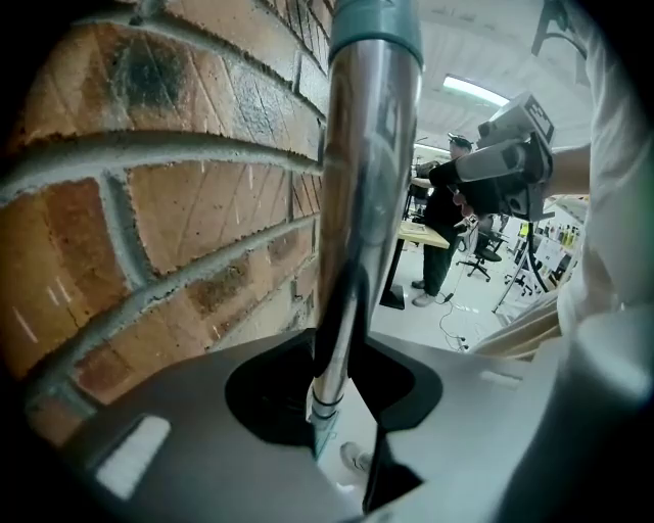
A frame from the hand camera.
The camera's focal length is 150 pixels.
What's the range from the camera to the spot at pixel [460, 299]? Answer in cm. 151.8
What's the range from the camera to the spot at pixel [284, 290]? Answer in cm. 16.6
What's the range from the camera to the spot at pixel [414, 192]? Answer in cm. 278.6
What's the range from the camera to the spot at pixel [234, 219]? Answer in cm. 8.5
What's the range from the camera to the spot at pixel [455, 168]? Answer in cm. 11.1
